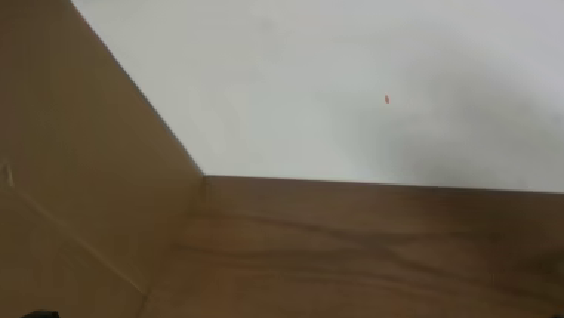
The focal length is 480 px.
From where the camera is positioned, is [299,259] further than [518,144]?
Yes

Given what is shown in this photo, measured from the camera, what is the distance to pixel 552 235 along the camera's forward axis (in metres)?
0.553

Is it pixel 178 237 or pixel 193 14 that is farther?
pixel 178 237

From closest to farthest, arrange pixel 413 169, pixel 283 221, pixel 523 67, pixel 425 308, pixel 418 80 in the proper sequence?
pixel 523 67
pixel 418 80
pixel 425 308
pixel 413 169
pixel 283 221

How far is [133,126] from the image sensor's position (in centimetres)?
67.7

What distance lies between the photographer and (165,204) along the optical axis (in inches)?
29.17

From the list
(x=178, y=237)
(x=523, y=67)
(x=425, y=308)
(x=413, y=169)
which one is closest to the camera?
(x=523, y=67)

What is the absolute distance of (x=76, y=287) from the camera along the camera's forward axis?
59.9 centimetres

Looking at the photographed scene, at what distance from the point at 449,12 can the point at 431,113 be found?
0.451 feet

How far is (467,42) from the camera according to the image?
1.485ft

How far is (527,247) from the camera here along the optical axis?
556mm

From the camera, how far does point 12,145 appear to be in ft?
1.706

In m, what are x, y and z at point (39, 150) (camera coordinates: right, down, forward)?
(-0.272, -0.010, 0.548)

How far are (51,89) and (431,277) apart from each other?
499mm

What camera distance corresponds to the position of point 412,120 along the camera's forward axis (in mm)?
563

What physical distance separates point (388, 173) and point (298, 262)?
0.175 metres

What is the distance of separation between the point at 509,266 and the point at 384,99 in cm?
24.5

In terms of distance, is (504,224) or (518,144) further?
(504,224)

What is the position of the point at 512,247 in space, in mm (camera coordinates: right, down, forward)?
(278, 107, 563)

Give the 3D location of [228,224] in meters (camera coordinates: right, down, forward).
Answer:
(-0.082, 0.101, 0.750)

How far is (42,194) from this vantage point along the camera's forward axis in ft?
1.816

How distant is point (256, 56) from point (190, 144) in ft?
0.838

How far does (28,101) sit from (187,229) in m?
0.321
